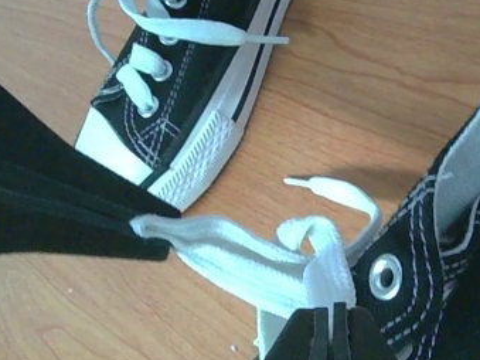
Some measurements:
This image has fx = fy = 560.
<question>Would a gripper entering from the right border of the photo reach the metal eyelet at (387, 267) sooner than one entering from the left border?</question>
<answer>yes</answer>
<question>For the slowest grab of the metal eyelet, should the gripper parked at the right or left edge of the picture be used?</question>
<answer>left</answer>
